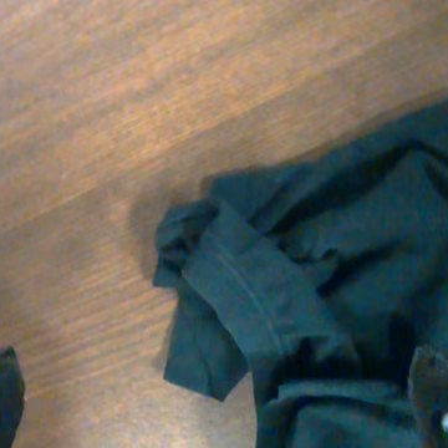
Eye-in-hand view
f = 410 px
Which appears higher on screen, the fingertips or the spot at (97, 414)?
In the picture, the fingertips appear higher than the spot at (97, 414).
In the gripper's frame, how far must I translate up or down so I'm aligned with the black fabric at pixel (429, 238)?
It's 1.0 inches down in the gripper's frame.
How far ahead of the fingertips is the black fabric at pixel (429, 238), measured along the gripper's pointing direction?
Around 4.5 inches forward.
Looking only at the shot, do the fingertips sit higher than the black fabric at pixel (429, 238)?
No.
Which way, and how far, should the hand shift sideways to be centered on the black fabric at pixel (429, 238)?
4.3 inches right, more or less.
